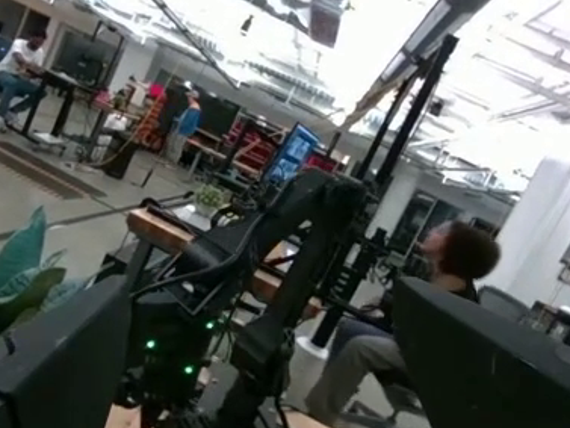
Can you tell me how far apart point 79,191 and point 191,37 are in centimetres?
215.1

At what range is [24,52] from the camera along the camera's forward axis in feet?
16.577

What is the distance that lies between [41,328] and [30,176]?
16.716ft

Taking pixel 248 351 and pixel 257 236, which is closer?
pixel 257 236

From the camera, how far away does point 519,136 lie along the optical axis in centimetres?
526.4

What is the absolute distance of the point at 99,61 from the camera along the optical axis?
5318mm

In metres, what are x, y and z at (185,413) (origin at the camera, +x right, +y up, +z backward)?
(-0.115, -0.229, -0.549)

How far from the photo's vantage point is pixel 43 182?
4.500 m

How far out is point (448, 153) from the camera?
5.486 meters

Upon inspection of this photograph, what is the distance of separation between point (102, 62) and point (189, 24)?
1.087m

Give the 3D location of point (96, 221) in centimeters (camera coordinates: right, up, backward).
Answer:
(-168.0, -6.7, -418.5)

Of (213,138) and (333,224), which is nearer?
(333,224)

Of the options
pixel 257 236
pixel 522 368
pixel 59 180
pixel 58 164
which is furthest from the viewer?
pixel 58 164

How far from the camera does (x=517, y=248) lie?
4.842 m

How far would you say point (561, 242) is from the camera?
189.69 inches

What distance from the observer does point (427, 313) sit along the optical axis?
9.5cm

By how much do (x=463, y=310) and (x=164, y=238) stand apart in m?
1.732

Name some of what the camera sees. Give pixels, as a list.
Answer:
- seated person (452,280)
